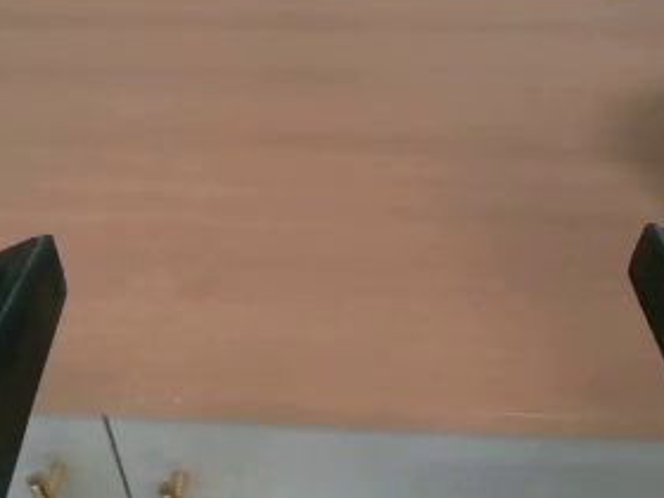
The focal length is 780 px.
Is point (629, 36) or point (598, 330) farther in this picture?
point (629, 36)

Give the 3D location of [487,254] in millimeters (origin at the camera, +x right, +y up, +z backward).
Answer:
(94, -4, -476)

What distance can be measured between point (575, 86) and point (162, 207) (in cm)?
35.0

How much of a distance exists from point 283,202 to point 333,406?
171mm

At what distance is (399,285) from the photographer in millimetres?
454

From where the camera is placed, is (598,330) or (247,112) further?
(247,112)

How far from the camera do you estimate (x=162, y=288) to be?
0.45 metres

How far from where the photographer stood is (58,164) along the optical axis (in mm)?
542

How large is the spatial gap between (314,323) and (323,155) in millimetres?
168

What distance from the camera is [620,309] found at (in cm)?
44.1

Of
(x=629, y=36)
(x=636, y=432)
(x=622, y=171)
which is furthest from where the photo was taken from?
(x=629, y=36)

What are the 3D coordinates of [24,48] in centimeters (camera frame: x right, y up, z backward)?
(-27.4, 17.8, -67.9)

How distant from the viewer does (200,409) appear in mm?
382

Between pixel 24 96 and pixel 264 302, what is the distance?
1.030 ft

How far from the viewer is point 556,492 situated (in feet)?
1.45

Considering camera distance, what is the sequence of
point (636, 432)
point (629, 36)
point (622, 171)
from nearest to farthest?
1. point (636, 432)
2. point (622, 171)
3. point (629, 36)

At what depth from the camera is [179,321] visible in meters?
0.43

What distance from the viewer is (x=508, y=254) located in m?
0.48

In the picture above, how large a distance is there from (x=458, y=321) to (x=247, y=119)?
251 mm

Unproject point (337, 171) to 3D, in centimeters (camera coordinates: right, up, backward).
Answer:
(0.3, 5.3, -54.2)

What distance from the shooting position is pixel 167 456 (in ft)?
1.37

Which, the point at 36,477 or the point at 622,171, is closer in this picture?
the point at 36,477

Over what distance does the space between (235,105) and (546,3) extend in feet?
1.14
